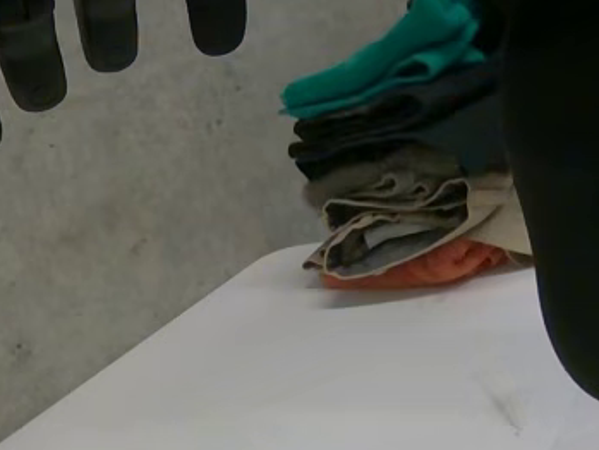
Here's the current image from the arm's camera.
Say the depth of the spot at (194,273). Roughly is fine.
92 cm
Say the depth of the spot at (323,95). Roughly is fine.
65 cm
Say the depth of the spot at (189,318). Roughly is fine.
85 cm
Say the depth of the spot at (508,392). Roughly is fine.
45 cm
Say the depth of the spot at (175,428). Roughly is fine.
55 cm
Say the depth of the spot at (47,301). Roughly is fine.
74 cm
